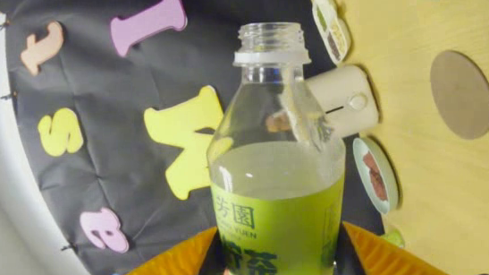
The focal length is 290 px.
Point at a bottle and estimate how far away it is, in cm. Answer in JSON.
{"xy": [275, 154], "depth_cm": 10.5}
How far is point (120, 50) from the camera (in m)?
0.856
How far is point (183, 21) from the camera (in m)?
0.843
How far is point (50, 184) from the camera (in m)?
0.890
